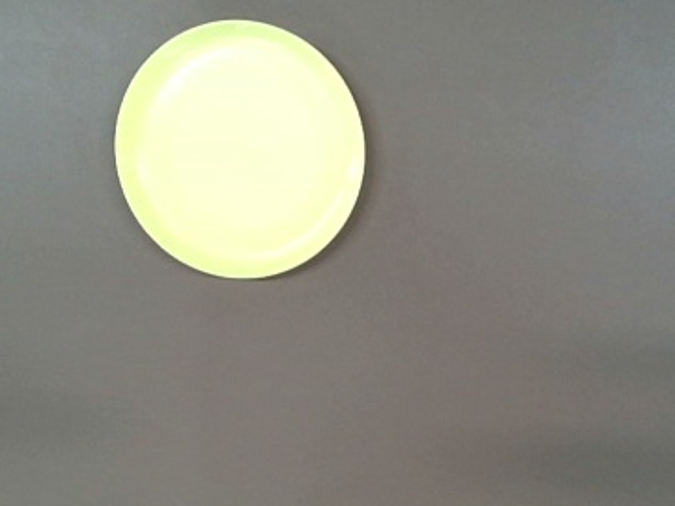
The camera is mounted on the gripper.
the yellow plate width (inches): 7.4
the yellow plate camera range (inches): 21.2
